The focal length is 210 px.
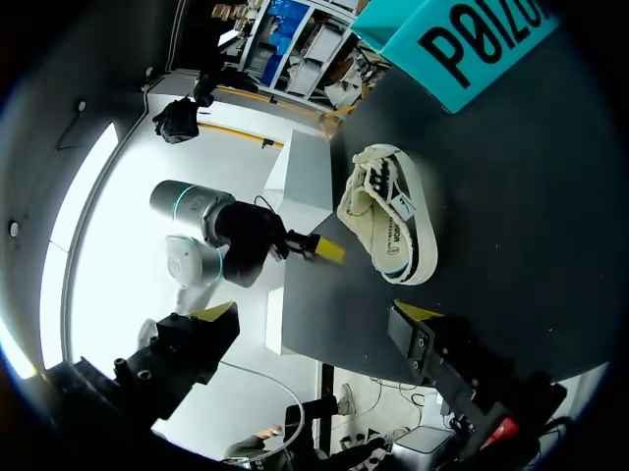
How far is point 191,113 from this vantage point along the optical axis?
1.134 metres

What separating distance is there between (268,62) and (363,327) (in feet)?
8.094

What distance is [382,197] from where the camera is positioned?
0.242m

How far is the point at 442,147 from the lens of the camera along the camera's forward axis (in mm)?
252

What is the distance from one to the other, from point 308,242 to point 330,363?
32.1 cm

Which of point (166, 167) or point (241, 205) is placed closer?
point (241, 205)

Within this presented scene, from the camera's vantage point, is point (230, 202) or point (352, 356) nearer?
point (230, 202)

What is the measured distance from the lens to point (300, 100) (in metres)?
2.079

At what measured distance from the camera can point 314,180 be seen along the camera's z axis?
1.863ft

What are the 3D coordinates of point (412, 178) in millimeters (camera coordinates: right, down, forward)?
(145, -84, 280)

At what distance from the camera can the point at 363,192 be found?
28.4 cm

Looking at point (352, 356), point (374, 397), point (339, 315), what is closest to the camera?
point (352, 356)

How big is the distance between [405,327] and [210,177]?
1.998 metres

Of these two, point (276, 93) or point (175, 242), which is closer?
point (175, 242)

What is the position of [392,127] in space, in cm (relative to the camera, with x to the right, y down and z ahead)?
(16.2, -22.5, 37.4)

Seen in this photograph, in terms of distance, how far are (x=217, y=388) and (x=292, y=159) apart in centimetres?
172.7

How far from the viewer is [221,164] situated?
5.835 feet

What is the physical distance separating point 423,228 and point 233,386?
1771 millimetres

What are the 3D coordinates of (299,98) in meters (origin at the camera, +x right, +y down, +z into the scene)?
(-0.194, -1.586, 2.053)

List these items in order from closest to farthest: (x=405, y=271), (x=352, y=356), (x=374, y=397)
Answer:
1. (x=405, y=271)
2. (x=352, y=356)
3. (x=374, y=397)

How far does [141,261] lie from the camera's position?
1214 millimetres

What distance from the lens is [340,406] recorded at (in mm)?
1383

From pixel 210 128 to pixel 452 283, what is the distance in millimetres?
1735
